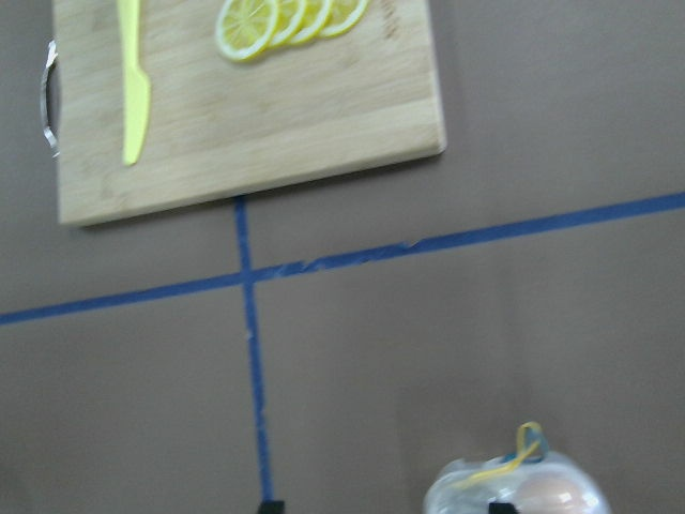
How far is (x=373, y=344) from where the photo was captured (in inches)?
14.41

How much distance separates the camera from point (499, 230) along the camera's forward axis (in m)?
0.352

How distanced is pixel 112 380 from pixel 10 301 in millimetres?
128

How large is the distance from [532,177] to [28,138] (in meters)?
0.436

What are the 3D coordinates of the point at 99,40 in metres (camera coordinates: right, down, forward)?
(-0.205, -0.180, 0.413)

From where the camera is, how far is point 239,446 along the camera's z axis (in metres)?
0.382

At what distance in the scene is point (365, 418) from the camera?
0.362 meters

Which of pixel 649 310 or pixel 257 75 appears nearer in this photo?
pixel 649 310

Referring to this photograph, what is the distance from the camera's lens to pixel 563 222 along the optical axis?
342 millimetres

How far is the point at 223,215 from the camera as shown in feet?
1.299

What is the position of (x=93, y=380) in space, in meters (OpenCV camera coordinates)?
(-0.211, 0.106, 0.417)

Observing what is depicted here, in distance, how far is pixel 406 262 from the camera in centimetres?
36.4

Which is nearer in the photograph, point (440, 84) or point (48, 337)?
point (440, 84)

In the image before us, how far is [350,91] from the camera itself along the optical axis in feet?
1.154

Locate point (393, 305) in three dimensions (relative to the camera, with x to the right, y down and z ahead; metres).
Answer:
(0.037, 0.037, 0.365)

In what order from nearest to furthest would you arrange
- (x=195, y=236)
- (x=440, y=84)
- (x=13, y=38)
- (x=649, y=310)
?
1. (x=649, y=310)
2. (x=440, y=84)
3. (x=195, y=236)
4. (x=13, y=38)

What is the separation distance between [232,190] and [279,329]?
112 mm

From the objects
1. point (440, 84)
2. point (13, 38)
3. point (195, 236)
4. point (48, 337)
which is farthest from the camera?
point (13, 38)

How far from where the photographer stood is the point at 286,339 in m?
0.381

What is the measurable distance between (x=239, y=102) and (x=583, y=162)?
0.830 feet

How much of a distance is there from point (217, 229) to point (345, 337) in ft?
0.438

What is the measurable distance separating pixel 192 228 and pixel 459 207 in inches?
8.35

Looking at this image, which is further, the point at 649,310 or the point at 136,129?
the point at 136,129
